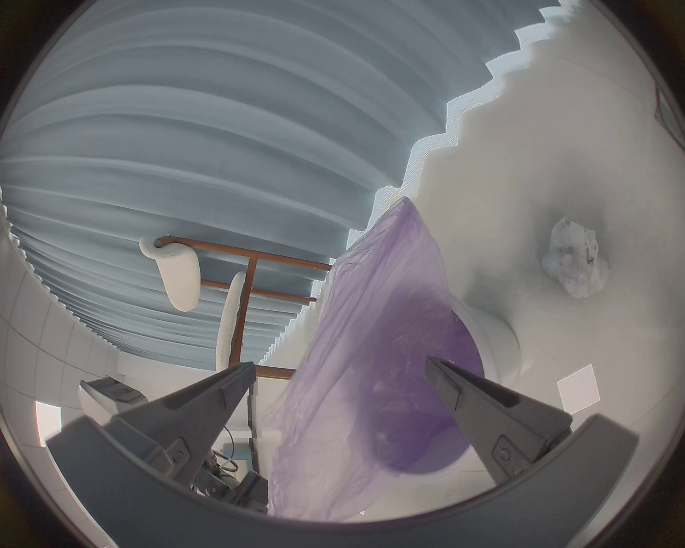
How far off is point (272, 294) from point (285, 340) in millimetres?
630

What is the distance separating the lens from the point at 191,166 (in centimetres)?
40.5

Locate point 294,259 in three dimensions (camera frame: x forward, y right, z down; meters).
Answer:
(0.727, -0.191, -0.060)

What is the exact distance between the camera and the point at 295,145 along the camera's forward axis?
486 mm

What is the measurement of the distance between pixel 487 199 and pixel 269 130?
598 mm

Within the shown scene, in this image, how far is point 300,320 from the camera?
1218 mm

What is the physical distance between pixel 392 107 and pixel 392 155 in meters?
0.15

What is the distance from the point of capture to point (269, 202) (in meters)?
0.64

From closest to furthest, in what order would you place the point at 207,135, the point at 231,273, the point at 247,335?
the point at 207,135 → the point at 231,273 → the point at 247,335

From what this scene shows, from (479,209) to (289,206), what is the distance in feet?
2.05

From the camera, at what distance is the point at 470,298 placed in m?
0.34

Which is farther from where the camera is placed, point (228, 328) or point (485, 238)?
point (228, 328)

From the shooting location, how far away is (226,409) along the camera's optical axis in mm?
62

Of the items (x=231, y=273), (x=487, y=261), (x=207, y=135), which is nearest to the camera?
(x=487, y=261)

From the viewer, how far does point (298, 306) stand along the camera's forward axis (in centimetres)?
115.5

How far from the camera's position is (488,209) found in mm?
329

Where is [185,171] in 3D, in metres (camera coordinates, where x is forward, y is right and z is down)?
(0.402, -0.476, -0.311)

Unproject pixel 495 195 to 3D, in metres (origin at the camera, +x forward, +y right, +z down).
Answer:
(0.317, 0.343, -0.177)

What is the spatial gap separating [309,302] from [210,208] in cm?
72.1

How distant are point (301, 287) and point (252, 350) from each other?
1.27 metres

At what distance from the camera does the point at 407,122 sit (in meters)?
0.45

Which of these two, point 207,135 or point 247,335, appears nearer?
point 207,135

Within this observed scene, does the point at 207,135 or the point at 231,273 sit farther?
the point at 231,273
